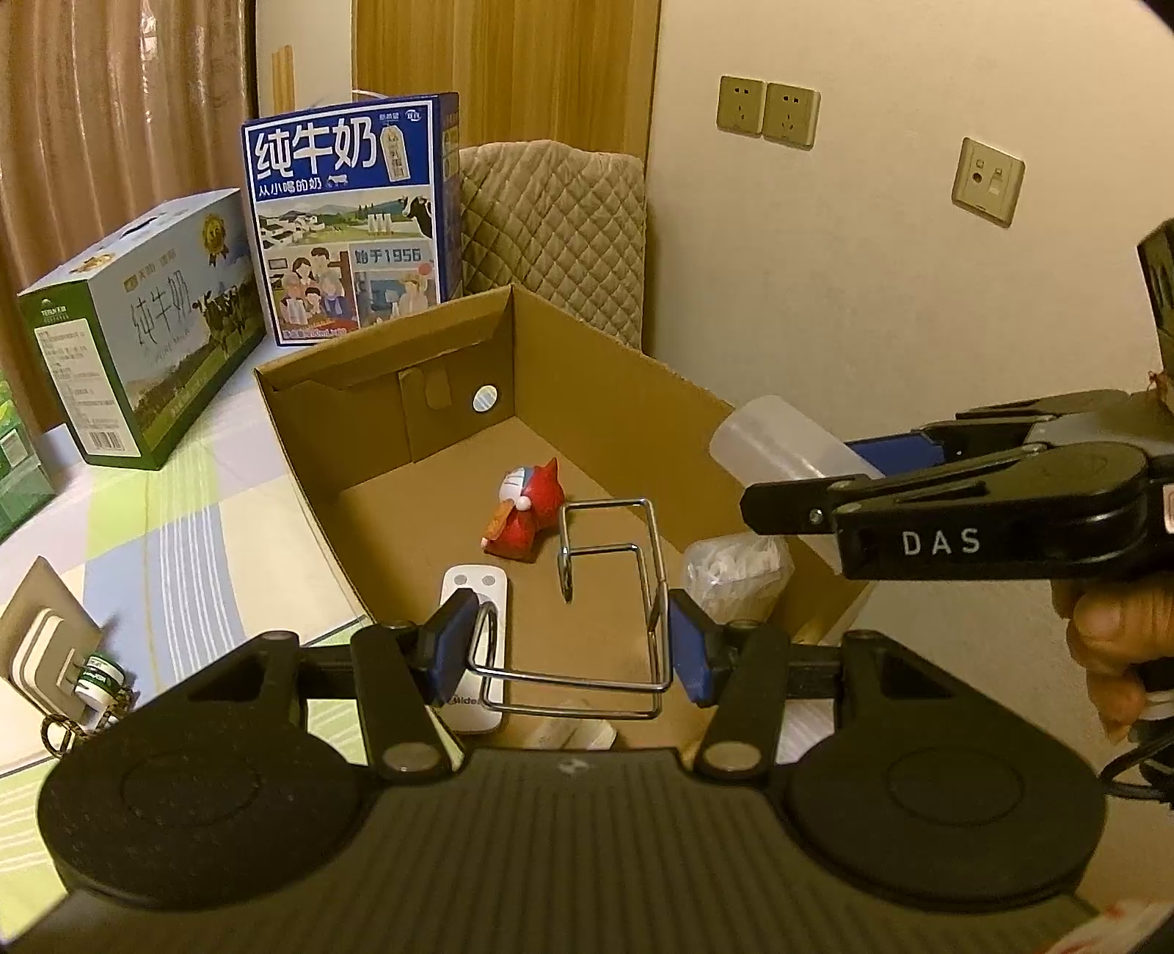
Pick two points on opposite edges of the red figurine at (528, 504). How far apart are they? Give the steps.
Real span ≈ 6.6 cm
Opposite edges: (509, 558), (542, 466)
Span in pixels = √((542 - 509)² + (558 - 466)²) = 98 px
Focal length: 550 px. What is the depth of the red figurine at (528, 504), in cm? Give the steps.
Depth = focal length · real span / span in pixels = 550 · 6.6 / 98 = 37.0 cm
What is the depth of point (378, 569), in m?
0.354
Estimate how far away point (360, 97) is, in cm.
50.8
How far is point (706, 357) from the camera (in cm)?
92.6
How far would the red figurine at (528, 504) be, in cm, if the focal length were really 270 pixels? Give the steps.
Depth = focal length · real span / span in pixels = 270 · 6.6 / 98 = 18.2 cm
